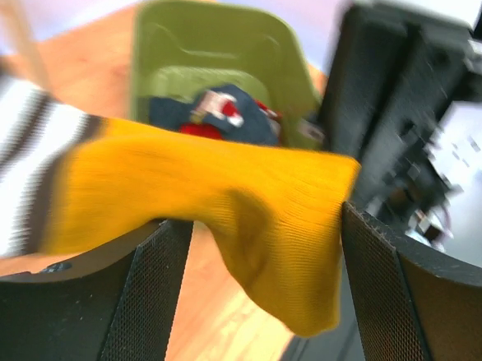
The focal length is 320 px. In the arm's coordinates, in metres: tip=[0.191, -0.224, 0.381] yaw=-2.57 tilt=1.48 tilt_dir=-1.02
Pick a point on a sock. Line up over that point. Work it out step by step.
Sock: pixel (231, 205)
Spot straight below the gripper: (266, 209)
Error right in the picture ≈ -0.017 m
Error up in the picture ≈ -0.010 m
Picture right, in the arm's axes = (cos(yaw), sin(yaw)) = (cos(-2.57), sin(-2.57)) = (-0.841, -0.541)
Picture up, in the arm's axes = (-sin(yaw), cos(yaw)) = (0.541, -0.841)
Move = error right · picture right + error up · picture up = -0.017 · (-0.841, -0.541) + (-0.010) · (0.541, -0.841) = (0.009, 0.018) m
New position = tip + move = (0.191, -0.224) + (0.009, 0.018) = (0.200, -0.206) m
Length of the move = √(0.009² + 0.018²) = 0.02012 m
Lined up already (within 0.02 m)? 0.02012 ≥ 0.02, so no
